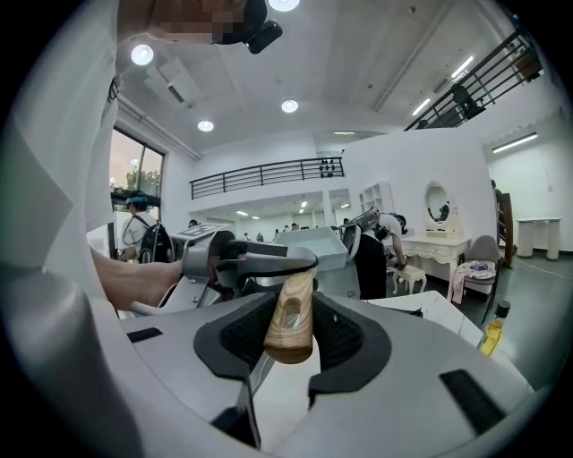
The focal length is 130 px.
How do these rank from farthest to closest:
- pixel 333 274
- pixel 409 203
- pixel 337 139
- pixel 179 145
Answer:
pixel 337 139 → pixel 179 145 → pixel 333 274 → pixel 409 203

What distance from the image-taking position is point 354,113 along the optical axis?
433.6 cm

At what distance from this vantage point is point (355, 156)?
3526 millimetres

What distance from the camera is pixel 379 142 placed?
245.3 cm

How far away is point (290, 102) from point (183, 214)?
5509 mm

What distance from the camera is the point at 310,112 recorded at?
422.4cm

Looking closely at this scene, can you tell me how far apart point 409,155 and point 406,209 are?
99.1 centimetres

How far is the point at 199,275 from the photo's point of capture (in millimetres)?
117

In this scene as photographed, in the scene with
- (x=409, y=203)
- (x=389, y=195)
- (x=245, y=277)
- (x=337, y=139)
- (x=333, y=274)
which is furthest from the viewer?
(x=337, y=139)

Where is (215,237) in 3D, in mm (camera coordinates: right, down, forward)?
(-89, 11, 144)

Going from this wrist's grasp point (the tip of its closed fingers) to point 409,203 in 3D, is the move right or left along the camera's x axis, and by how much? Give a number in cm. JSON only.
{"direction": "right", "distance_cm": 211.9}

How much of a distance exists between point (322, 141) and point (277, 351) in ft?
22.43

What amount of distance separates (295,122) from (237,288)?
19.938 feet

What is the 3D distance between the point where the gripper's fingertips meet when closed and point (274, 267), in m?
0.03

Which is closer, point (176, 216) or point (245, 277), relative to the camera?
point (245, 277)

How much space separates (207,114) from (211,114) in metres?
0.17

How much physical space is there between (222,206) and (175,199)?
1.84 meters

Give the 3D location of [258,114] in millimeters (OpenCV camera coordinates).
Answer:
(-1241, -4151, 4018)

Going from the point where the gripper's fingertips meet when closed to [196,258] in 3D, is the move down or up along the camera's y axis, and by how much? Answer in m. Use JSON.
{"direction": "up", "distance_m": 0.022}

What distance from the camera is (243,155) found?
188.95 inches

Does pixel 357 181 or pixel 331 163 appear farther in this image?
pixel 331 163

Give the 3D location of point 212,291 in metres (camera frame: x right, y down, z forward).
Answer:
(-0.076, 0.060, 0.111)

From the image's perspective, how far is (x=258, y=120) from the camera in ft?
13.78

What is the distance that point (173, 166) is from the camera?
3810 mm

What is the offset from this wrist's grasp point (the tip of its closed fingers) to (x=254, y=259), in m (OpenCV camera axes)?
(-0.032, -0.019, 0.030)

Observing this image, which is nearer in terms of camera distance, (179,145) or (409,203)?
(409,203)

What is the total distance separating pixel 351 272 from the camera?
2998mm
